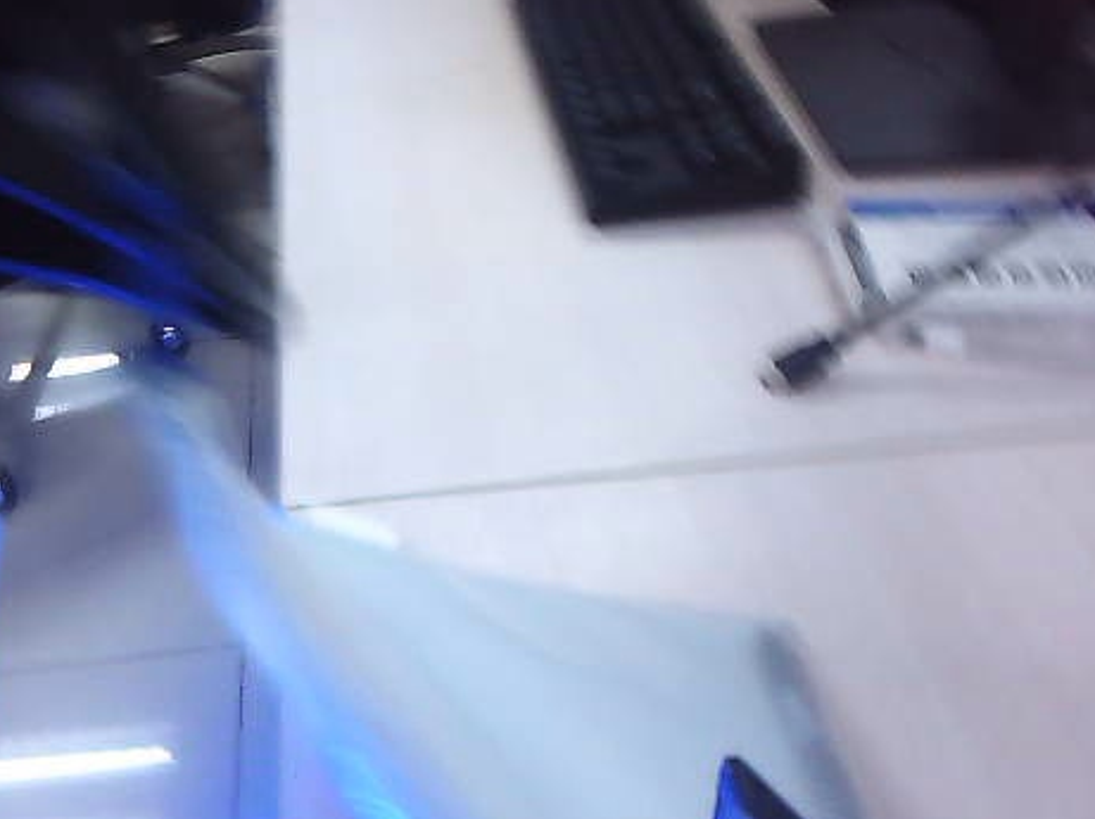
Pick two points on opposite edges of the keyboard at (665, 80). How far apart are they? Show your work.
Real size ≈ 13.1 cm
Opposite edges: (556, 119), (738, 55)
Size in pixels = √((738 - 556)² + (119 - 55)²) = 193 px
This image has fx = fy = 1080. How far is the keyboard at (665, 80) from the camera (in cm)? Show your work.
Distance = focal length × real size / size in pixels = 1080 × 13.1 / 193 = 73.3 cm
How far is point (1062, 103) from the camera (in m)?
0.72
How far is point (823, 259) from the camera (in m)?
0.64
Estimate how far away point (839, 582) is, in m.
0.47
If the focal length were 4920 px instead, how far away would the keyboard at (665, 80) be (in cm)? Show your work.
Distance = focal length × real size / size in pixels = 4920 × 13.1 / 193 = 333.9 cm
